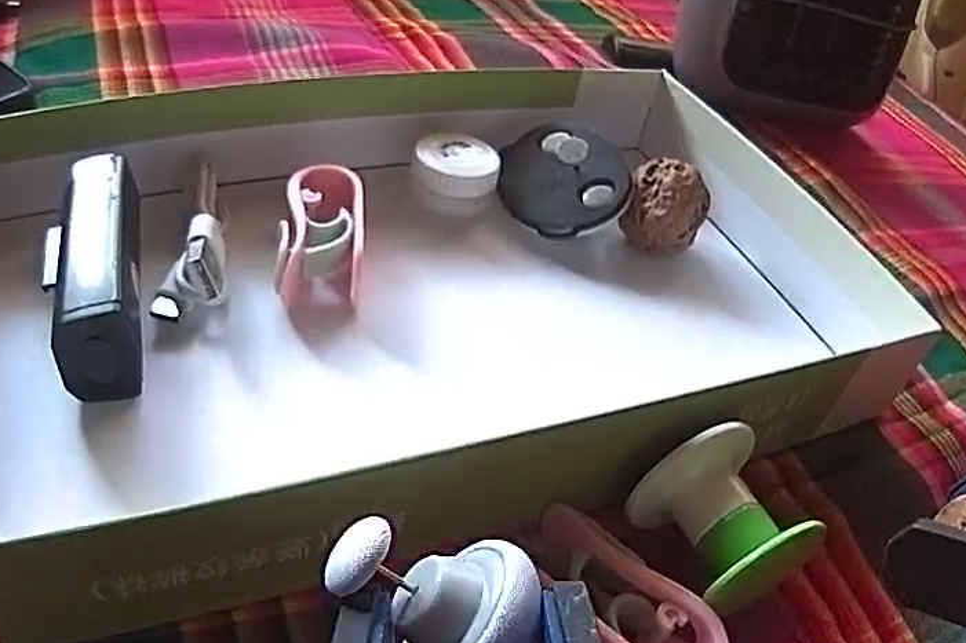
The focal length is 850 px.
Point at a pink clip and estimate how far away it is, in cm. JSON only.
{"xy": [321, 237], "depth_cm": 22.4}
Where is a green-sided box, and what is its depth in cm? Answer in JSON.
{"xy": [505, 373], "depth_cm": 21.7}
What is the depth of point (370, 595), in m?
0.114
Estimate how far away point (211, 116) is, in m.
0.234
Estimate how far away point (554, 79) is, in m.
0.277
